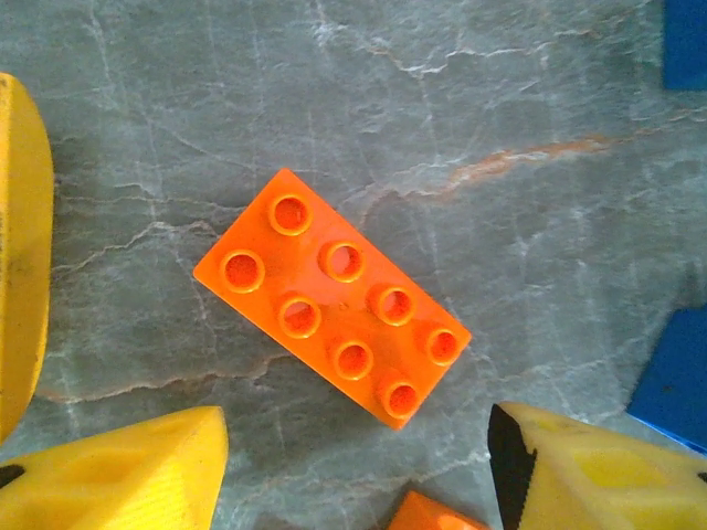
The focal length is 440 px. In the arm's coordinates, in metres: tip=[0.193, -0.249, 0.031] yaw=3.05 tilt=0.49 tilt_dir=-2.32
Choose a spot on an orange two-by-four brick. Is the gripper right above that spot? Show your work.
Orange two-by-four brick: pixel (337, 309)
Going straight down, the gripper lands at: (330, 394)
Error right in the picture: about -0.001 m
Error up in the picture: about 0.024 m
Picture right, in the arm's axes = (cos(yaw), sin(yaw)) = (cos(3.05), sin(3.05)) = (-0.996, 0.091)
Picture up, in the arm's axes = (-sin(yaw), cos(yaw)) = (-0.091, -0.996)
Move = error right * picture right + error up * picture up = -0.001 * (-0.996, 0.091) + 0.024 * (-0.091, -0.996) = (-0.001, -0.024) m
Target = tip + move = (0.193, -0.249) + (-0.001, -0.024) = (0.192, -0.273) m
Distance to move = sqrt((-0.001)^2 + (-0.024)^2) = 0.024 m
Lined up (within 0.02 m)? 0.024 >= 0.02, so no
